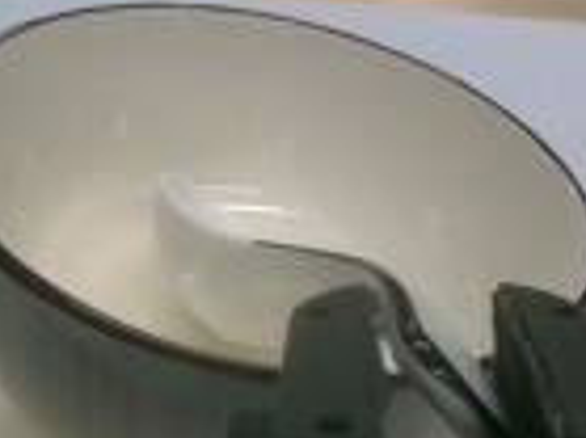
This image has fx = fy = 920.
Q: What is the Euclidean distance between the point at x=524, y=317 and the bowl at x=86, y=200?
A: Just about 4.6 inches.
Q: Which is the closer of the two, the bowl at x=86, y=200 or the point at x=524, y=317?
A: Pretty sure it's the point at x=524, y=317.
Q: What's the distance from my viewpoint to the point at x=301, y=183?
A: Close to 8.3 inches.
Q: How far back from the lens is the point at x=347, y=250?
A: Estimated at 8.1 inches.
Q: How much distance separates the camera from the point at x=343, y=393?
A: 3.2 inches, roughly.
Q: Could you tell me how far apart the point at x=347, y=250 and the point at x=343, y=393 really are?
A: Somewhere around 4.9 inches.
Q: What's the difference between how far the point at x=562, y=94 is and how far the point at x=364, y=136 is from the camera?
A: 7.5 inches more distance.
